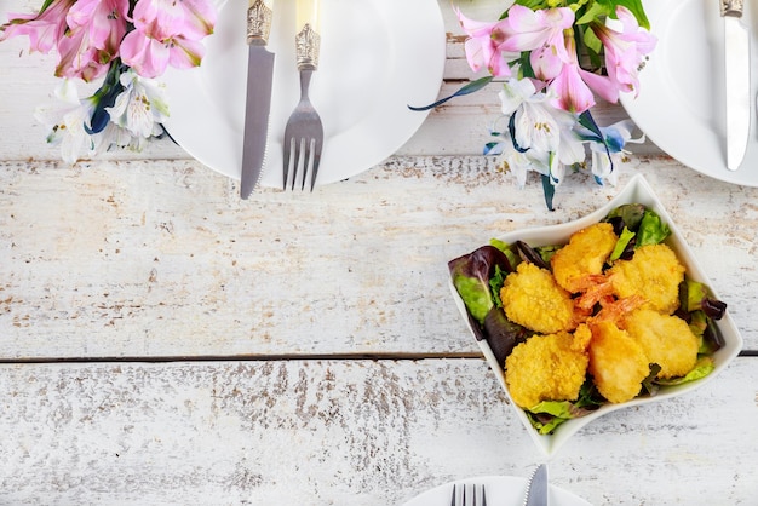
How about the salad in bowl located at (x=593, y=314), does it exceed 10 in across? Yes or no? No
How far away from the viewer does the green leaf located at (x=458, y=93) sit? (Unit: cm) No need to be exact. 80 cm
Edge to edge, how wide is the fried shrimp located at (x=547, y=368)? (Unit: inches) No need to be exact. 2 in
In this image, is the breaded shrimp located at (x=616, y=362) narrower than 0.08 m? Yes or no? Yes
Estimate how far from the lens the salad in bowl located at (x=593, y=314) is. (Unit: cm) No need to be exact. 81 cm
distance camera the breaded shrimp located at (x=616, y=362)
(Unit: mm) 778 mm
